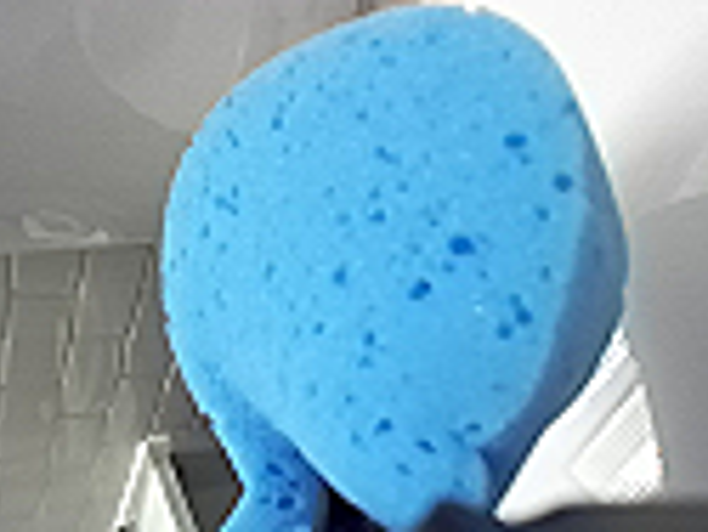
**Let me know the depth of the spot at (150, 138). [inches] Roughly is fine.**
Somewhere near 14in.

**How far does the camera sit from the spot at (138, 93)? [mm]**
345mm, roughly.

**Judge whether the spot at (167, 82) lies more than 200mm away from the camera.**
Yes.

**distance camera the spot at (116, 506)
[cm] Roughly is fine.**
Maybe 91cm.

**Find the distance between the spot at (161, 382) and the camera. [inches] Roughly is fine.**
About 31in from the camera.

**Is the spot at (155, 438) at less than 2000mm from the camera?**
Yes.

